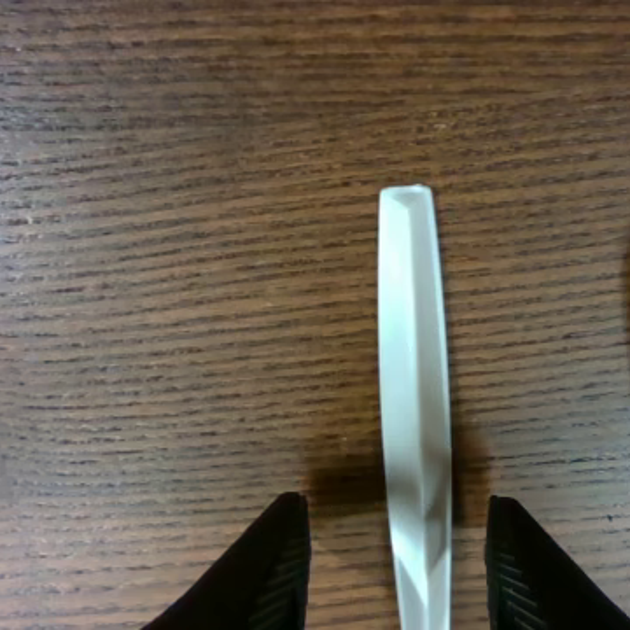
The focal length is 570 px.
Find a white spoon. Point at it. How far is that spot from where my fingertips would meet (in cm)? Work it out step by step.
Where the fingertips would meet: at (396, 521), depth ~ 9.5 cm
White spoon: at (415, 350), depth ~ 9.0 cm
Ahead = object depth - fingertip depth = 9.0 - 9.5 = -0.5 cm
Right of the fingertips ~ 0.3 cm
Down from the fingertips ~ -2.9 cm
Total distance = sqrt(ahead**2 + right**2 + down**2) = sqrt((-0.5)**2 + 0.3**2 + (-2.9)**2) = 3.0 cm
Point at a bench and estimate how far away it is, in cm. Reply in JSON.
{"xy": [105, 263], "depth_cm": 8.7}
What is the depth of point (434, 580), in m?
0.101
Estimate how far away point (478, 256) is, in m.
0.088
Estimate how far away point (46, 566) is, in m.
0.102
